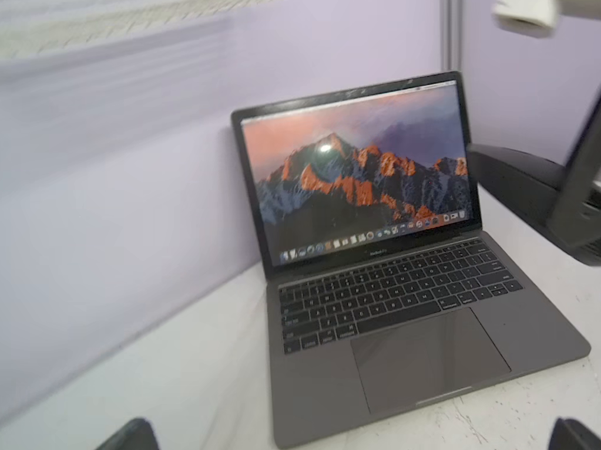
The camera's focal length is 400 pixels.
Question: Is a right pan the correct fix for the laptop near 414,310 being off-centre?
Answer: Yes

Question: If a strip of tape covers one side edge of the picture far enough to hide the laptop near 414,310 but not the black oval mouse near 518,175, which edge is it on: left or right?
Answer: Left

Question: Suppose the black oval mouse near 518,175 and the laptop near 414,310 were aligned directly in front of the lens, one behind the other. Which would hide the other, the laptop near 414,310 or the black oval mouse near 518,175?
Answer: The black oval mouse

